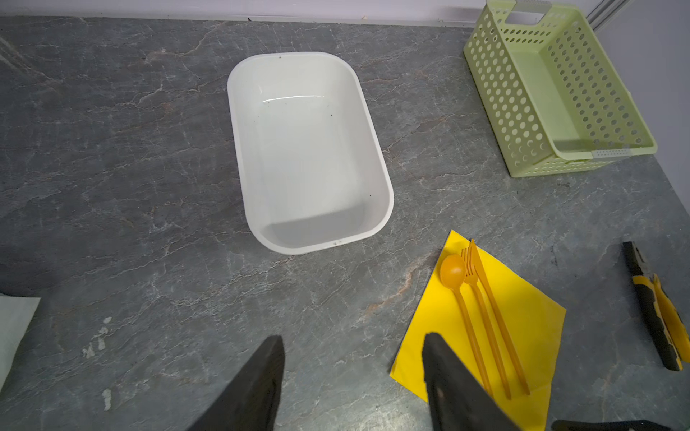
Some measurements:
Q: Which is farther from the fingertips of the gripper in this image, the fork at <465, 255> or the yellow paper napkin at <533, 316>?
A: the yellow paper napkin
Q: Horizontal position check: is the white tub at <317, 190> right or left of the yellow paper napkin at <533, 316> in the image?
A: left
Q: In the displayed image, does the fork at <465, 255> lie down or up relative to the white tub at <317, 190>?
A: down
